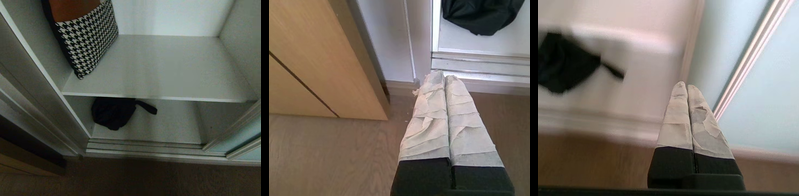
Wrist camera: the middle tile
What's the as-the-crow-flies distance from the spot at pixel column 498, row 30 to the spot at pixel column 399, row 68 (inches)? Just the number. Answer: 13.9
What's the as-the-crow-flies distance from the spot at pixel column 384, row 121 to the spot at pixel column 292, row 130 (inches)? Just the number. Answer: 11.5
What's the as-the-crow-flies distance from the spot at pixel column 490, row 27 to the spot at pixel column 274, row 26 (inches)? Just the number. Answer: 23.6
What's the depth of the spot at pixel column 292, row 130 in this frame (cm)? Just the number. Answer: 77.8
